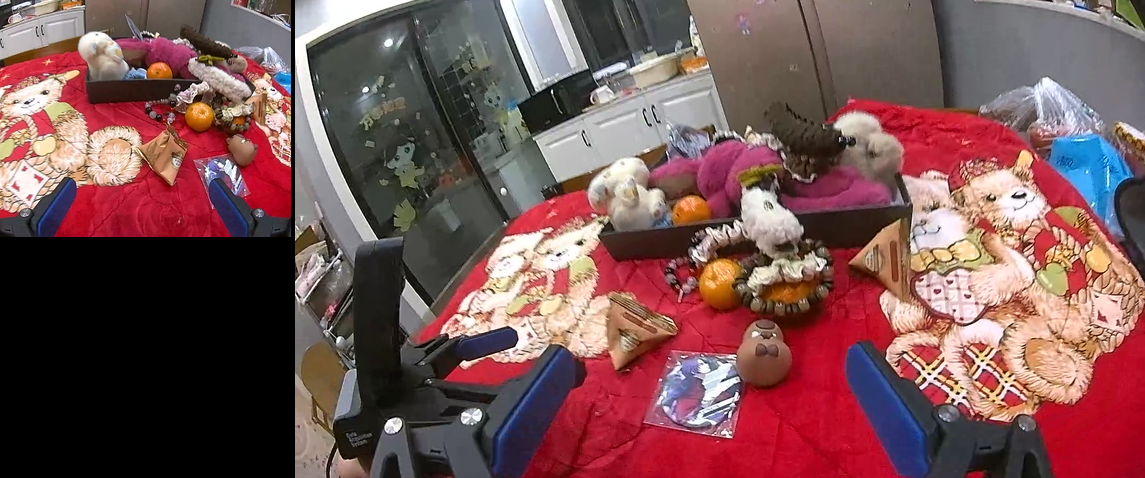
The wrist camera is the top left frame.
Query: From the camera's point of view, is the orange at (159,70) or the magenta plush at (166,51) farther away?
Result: the magenta plush
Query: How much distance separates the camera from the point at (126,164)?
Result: 168 millimetres
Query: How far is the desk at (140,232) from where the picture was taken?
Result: 118 millimetres
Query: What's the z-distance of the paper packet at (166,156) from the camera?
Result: 150 millimetres
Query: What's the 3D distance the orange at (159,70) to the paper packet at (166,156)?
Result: 131 millimetres
